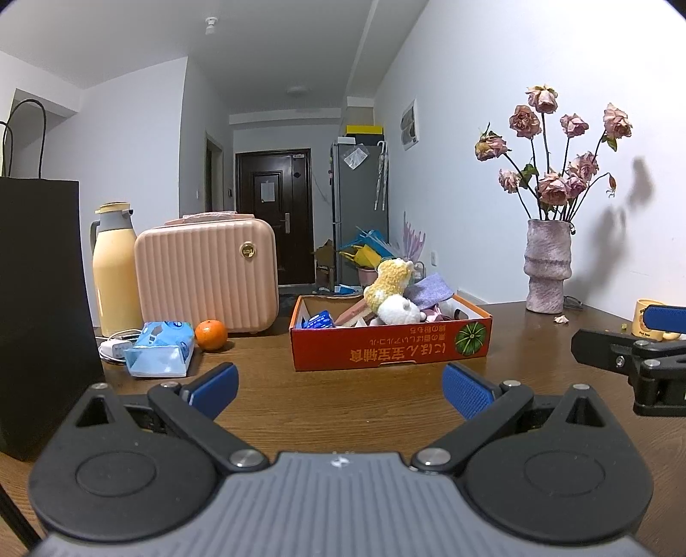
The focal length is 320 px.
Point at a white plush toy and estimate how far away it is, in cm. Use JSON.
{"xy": [398, 310], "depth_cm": 51.3}
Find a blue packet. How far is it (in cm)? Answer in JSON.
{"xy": [318, 319], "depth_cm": 55.0}
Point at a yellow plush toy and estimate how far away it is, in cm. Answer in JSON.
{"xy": [388, 281], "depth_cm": 54.4}
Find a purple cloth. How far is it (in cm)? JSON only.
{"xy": [428, 289], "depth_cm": 56.3}
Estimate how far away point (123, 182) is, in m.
2.398
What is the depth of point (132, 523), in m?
0.033
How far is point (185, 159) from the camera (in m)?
2.633
